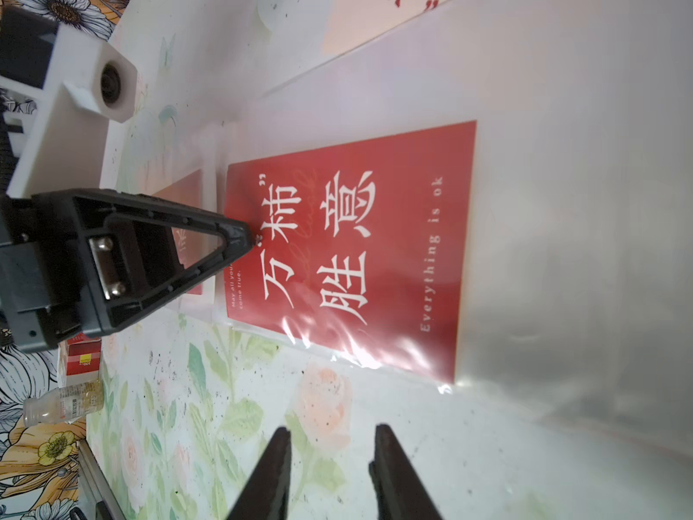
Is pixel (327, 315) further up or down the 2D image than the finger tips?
up

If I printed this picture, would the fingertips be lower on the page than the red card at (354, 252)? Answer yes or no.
yes

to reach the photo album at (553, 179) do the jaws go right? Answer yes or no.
yes

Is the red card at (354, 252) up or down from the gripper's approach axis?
up

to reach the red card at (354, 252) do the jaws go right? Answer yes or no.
yes

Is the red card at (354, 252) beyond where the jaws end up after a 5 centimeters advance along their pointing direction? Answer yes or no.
yes

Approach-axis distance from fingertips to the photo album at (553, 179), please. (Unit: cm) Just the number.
4

